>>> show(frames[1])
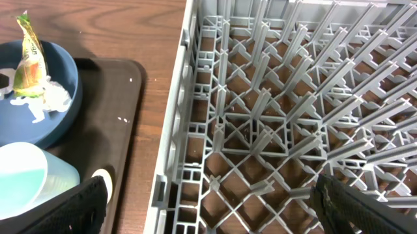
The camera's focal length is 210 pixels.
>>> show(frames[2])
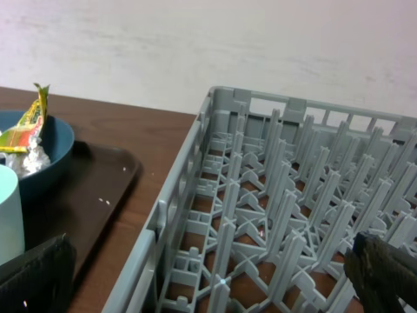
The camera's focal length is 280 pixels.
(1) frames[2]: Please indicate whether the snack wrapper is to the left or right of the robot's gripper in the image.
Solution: Left
